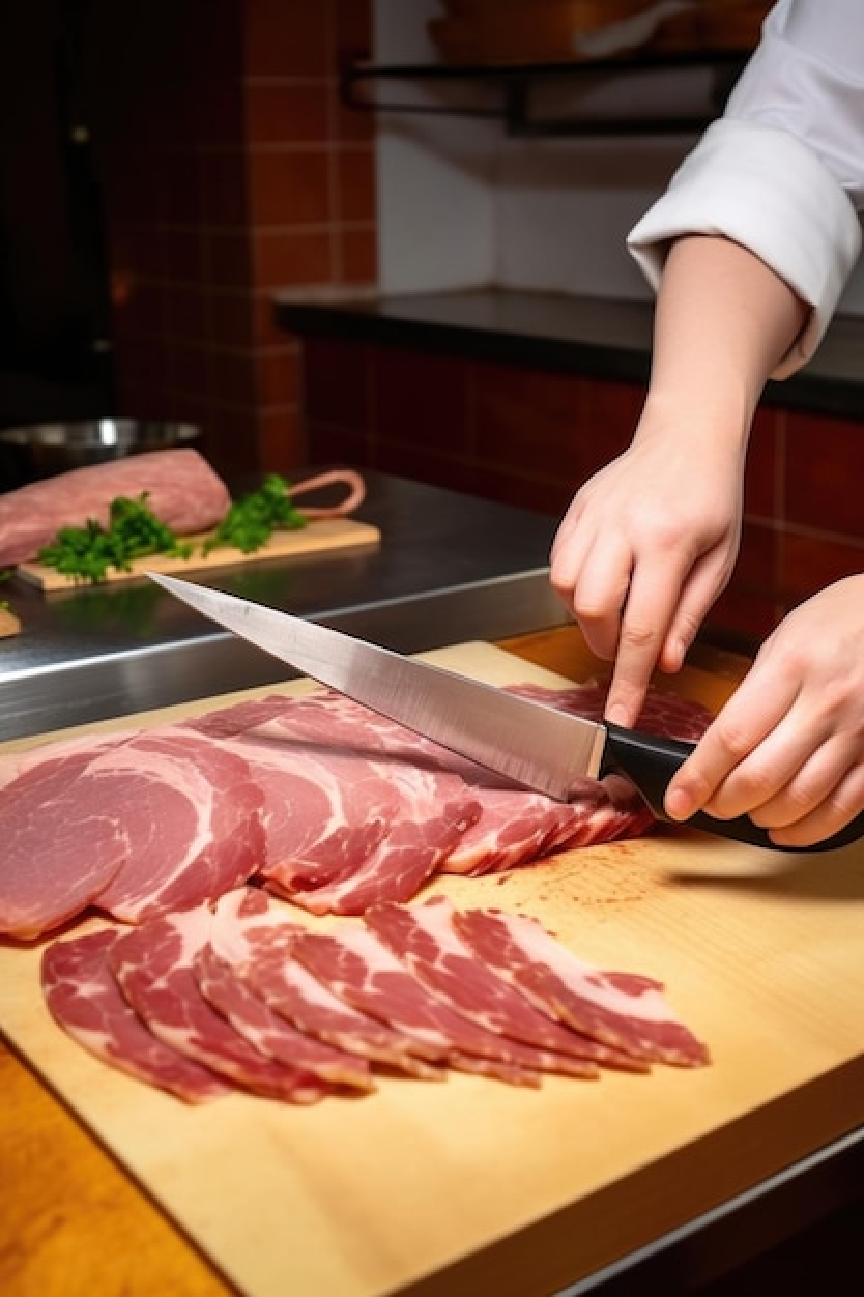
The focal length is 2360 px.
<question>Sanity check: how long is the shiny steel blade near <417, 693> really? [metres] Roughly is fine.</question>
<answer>0.2</answer>
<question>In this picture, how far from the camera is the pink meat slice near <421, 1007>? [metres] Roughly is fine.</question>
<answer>0.9</answer>
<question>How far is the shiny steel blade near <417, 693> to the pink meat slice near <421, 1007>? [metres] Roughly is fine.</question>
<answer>0.2</answer>
